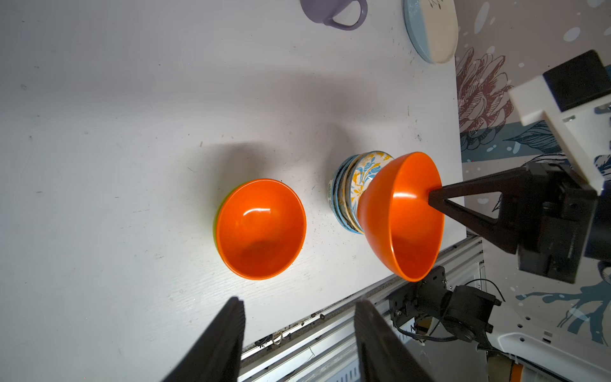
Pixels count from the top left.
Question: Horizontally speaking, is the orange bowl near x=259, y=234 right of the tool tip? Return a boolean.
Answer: false

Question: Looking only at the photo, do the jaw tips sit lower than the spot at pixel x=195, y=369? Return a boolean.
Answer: false

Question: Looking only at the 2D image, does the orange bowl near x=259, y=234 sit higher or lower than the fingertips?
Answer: higher

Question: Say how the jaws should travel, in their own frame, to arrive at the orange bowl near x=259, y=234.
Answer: left by 5.9 centimetres; down by 10.5 centimetres; forward by 18.0 centimetres

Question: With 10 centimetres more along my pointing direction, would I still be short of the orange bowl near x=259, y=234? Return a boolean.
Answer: true

